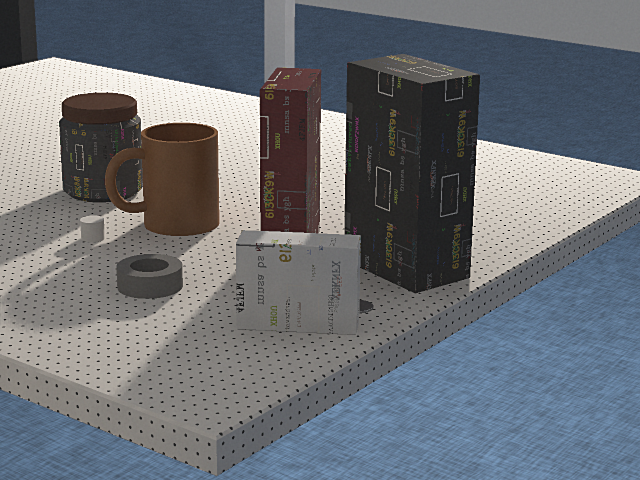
Question: Which sits further from the lens, point x=438, y=251 or point x=126, y=187?
Answer: Point x=126, y=187.

Question: What's the camera depth reading for the cap located at x=92, y=229 in feet?
Answer: ~4.1 ft.

Question: Please give distance of the box located at x=290, y=151 from the cap located at x=92, y=229. Answer in feet.
Answer: ~0.7 ft.

Question: I'm trying to figure out if the mug located at x=173, y=179 or point x=250, y=168 is closer to the camera. Which?
Answer: The mug located at x=173, y=179.

Question: What's nearer the camera in this picture, point x=115, y=116 or point x=431, y=48?
Answer: Point x=115, y=116.

Question: For this image, determine the depth of the box located at x=290, y=151. Answer in feet.
Answer: ~3.9 ft.

